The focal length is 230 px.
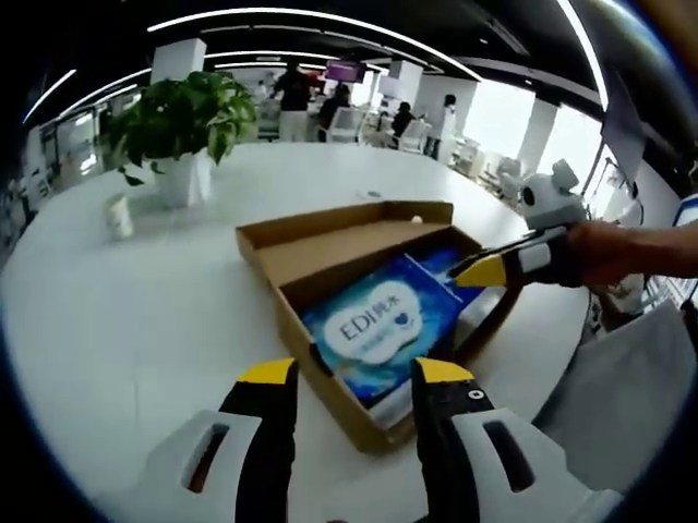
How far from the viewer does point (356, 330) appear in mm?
222

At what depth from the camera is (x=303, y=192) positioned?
1.760ft

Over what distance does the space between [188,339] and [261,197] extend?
0.363 meters

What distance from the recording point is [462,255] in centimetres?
33.7

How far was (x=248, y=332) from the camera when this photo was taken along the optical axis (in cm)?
23.9

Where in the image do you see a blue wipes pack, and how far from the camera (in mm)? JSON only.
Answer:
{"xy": [376, 327], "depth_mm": 226}

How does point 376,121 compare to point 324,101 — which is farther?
point 376,121

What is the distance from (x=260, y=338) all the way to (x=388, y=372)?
0.482 ft

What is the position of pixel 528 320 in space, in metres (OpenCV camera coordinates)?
(0.321, 0.113, 0.335)

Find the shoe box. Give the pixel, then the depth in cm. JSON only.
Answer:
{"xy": [328, 256], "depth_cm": 25.1}

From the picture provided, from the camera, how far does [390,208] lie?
1.472 feet

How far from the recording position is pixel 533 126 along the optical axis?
3.248 metres

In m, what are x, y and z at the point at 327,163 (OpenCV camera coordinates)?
(-0.100, -0.330, 0.740)

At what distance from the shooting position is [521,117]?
3.397 metres

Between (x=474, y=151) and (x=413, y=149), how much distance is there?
6.452 feet

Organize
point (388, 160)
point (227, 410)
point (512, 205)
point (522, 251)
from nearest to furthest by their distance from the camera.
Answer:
point (227, 410)
point (522, 251)
point (388, 160)
point (512, 205)

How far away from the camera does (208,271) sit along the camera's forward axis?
29.2 centimetres

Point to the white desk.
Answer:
[142,316]

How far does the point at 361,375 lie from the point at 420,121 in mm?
3537

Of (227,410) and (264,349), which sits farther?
(264,349)
